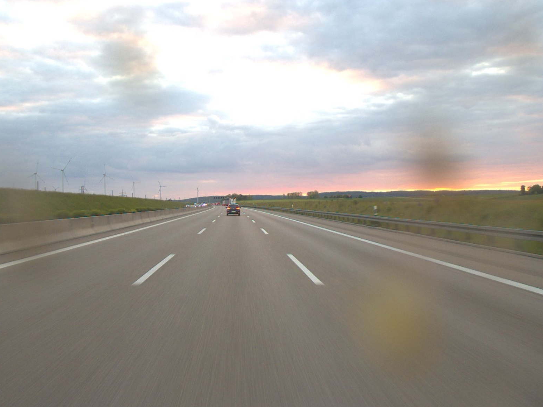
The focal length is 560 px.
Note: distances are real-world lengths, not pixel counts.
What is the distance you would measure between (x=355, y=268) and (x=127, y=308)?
6480mm

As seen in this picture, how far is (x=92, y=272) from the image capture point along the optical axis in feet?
39.6

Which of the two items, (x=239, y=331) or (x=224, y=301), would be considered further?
(x=224, y=301)

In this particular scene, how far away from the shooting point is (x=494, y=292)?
9748 millimetres

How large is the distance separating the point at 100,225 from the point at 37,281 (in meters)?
17.6

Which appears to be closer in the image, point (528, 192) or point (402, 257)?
point (402, 257)

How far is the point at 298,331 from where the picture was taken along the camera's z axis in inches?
263

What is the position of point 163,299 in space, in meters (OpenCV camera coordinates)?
(-1.69, 1.43, 8.77)

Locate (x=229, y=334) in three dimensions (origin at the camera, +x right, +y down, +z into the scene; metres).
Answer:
(-0.49, 1.45, 6.52)

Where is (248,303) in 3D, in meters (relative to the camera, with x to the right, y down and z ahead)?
(-0.34, 1.44, 8.48)

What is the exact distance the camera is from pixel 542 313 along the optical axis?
798cm

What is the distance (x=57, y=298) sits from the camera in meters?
8.77

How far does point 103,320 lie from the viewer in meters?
7.19

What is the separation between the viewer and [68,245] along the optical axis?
19.4m

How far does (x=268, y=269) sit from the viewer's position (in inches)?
497

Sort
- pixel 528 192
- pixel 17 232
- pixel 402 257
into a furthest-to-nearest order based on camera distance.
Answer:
pixel 528 192 → pixel 17 232 → pixel 402 257

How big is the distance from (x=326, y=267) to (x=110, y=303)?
6.05 m

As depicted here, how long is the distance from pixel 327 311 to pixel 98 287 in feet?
14.5

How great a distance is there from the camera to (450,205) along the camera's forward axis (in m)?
33.2

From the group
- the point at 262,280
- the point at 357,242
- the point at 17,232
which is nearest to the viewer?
the point at 262,280

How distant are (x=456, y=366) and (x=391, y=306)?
9.98 ft

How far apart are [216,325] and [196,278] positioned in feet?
14.6
